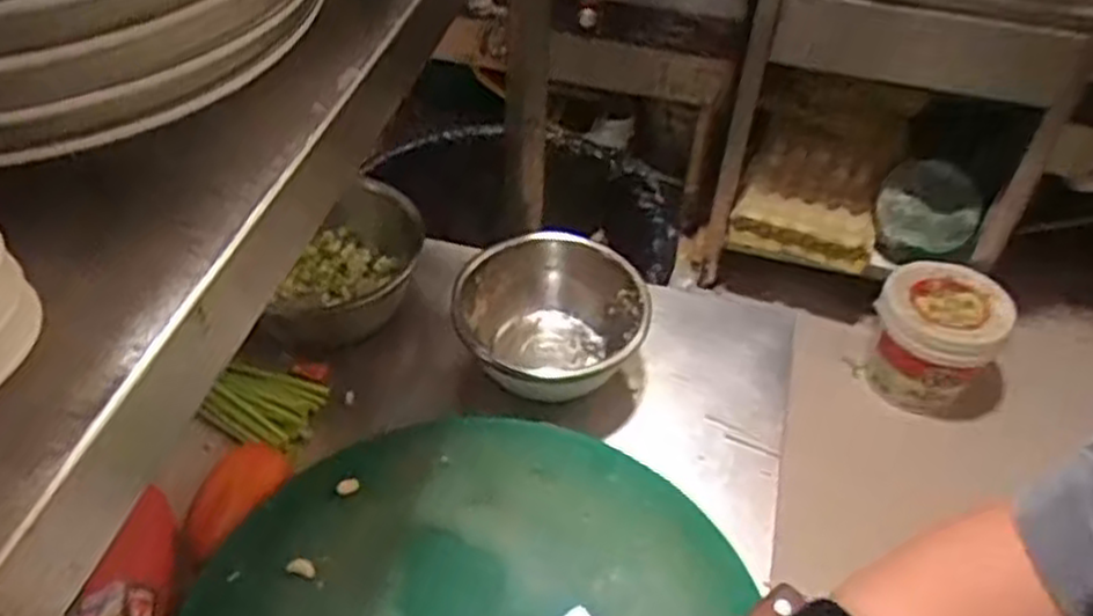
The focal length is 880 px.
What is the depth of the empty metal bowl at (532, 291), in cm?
79.3
